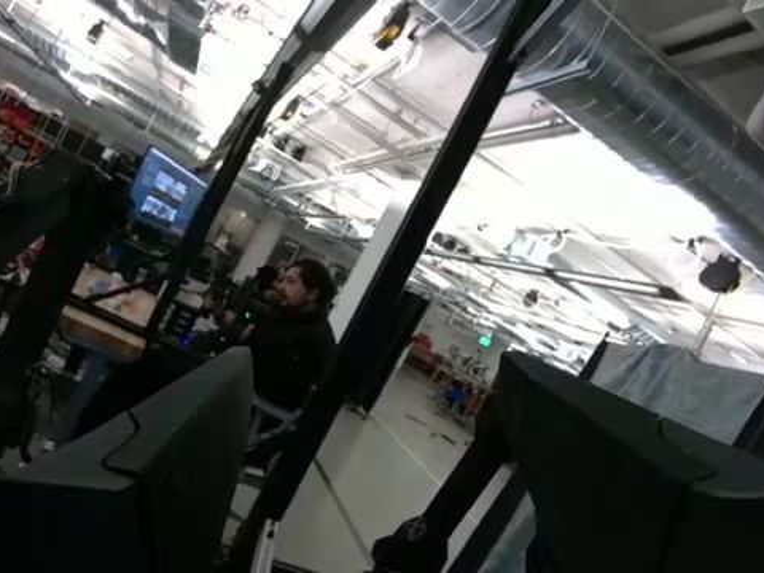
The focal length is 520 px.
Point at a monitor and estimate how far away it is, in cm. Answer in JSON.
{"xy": [167, 190], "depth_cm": 298.3}
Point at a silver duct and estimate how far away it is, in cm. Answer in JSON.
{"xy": [631, 102], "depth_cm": 246.4}
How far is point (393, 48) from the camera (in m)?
3.511
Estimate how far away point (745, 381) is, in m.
1.932
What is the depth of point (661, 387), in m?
2.290
